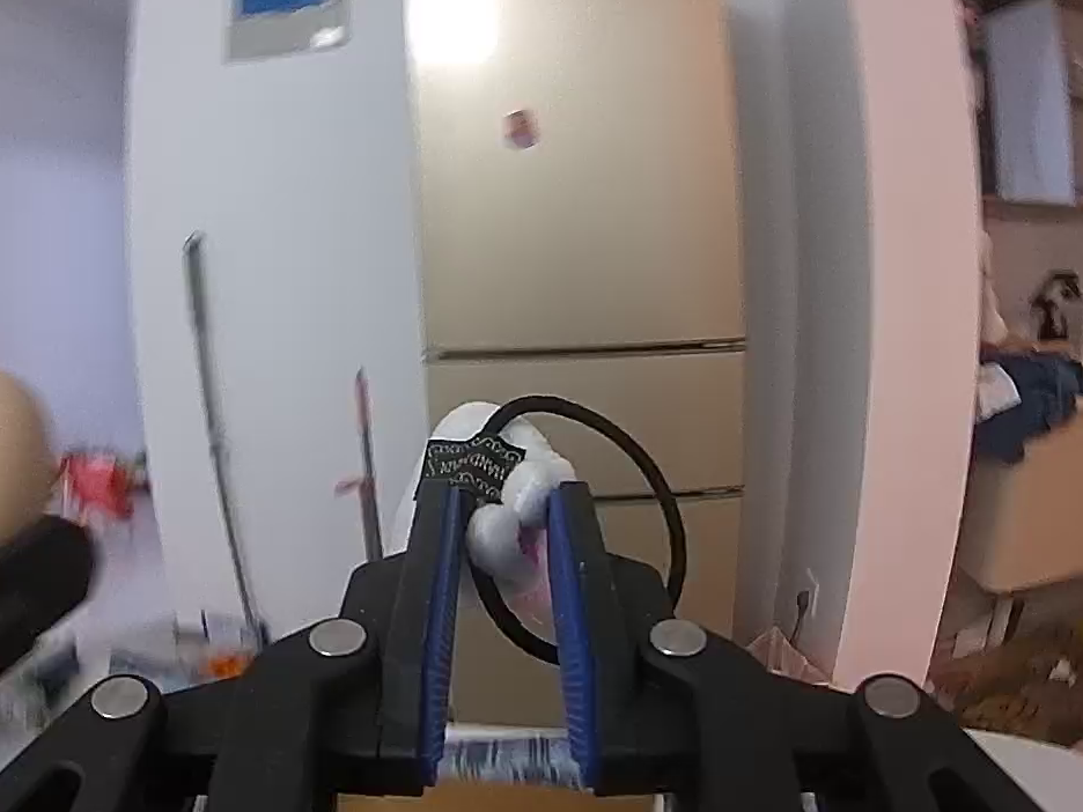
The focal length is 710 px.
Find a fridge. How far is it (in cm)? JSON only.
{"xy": [568, 59], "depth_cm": 108.4}
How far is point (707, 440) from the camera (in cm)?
111.2
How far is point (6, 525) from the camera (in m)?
0.105
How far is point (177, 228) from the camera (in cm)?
173.7
